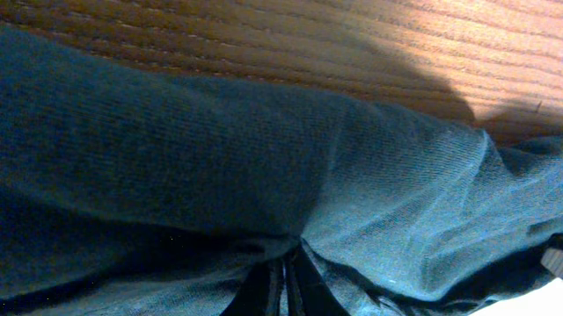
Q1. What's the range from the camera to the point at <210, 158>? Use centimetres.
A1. 6.4 centimetres

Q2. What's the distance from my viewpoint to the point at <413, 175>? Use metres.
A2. 0.085 metres

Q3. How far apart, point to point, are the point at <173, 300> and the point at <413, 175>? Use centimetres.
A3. 8.2 centimetres

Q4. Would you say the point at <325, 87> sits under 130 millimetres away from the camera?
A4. yes

